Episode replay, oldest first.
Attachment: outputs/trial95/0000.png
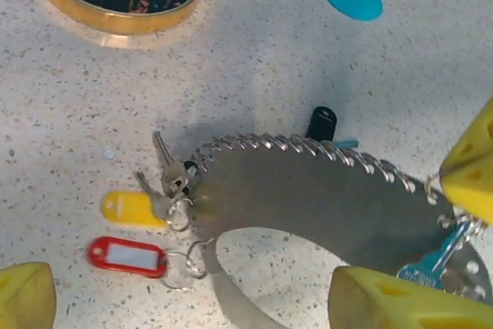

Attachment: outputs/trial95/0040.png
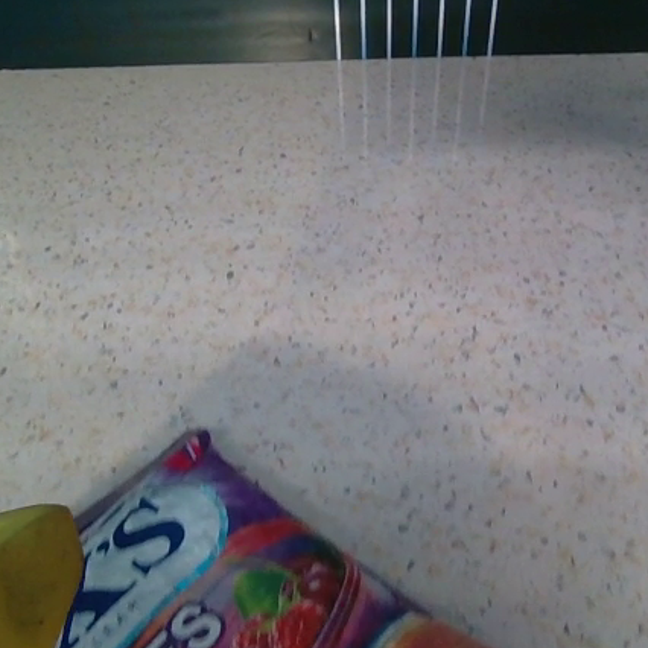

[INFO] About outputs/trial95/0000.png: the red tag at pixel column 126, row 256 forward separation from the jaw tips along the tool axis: 14 centimetres
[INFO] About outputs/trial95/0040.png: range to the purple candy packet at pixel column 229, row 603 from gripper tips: 6 centimetres
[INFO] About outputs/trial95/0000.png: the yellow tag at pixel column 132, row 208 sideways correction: Left: 4 centimetres
